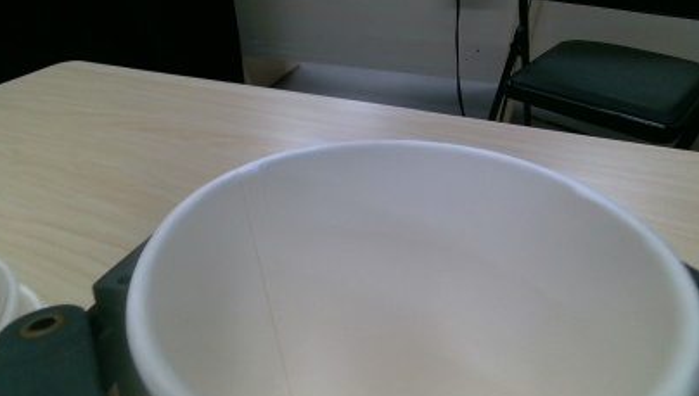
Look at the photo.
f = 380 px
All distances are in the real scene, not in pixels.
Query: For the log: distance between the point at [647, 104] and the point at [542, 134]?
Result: They're about 0.745 meters apart.
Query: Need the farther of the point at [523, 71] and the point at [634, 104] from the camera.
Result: My answer is the point at [523, 71].
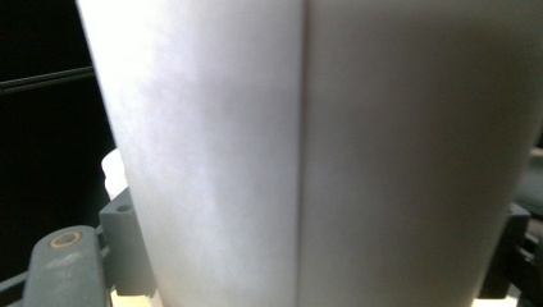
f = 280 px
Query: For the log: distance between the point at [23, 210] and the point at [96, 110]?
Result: They're about 0.459 meters apart.
